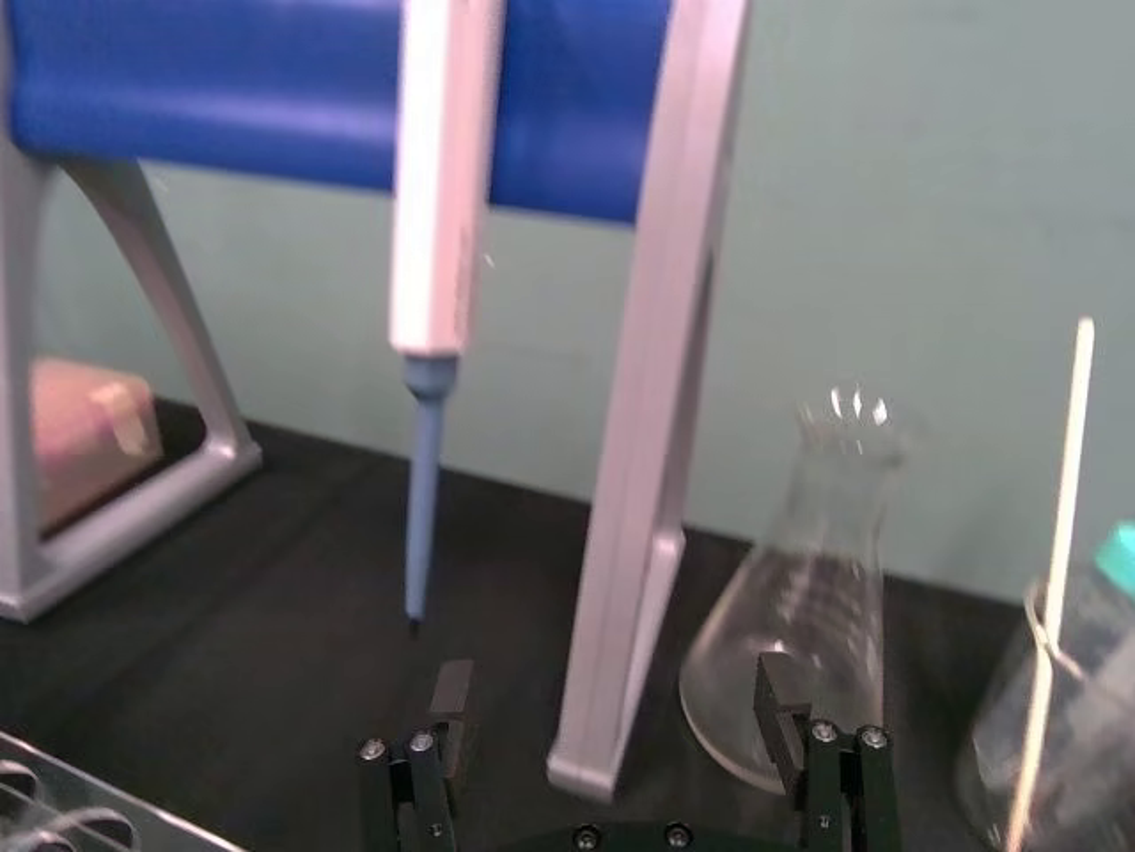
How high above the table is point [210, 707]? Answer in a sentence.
Its height is 0.0 cm.
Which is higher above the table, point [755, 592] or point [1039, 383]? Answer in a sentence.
It's point [755, 592].
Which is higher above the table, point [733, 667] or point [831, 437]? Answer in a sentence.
It's point [831, 437].
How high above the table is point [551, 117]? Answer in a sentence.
It's 23.2 cm up.
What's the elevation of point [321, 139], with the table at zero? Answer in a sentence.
It's 21.8 cm up.
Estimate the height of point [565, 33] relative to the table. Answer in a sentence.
It's 25.5 cm up.
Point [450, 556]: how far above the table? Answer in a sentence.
It's 0.0 cm up.
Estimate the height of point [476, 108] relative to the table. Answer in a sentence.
It's 23.5 cm up.
